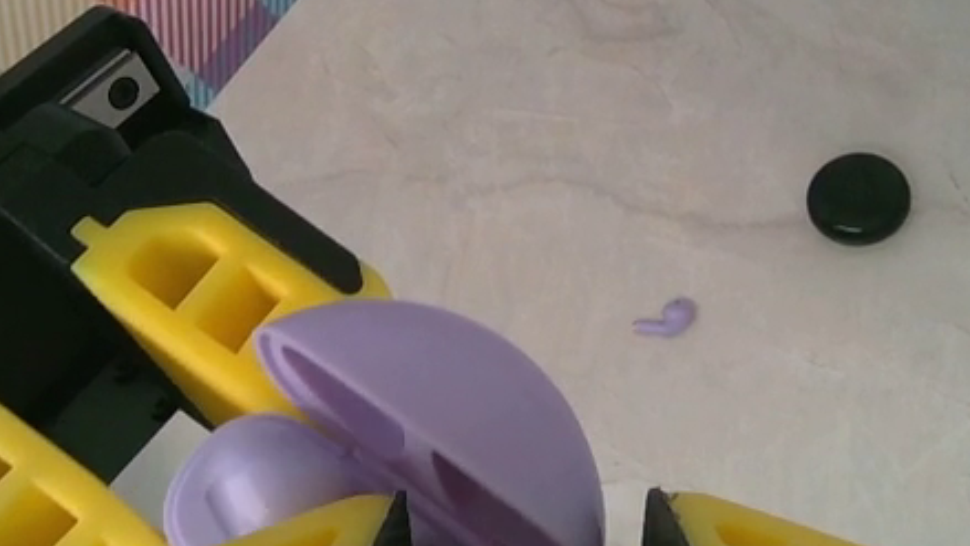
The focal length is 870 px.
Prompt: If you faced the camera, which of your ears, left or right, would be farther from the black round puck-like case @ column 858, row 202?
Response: Right.

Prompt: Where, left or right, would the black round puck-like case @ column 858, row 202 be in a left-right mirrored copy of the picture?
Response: Left.

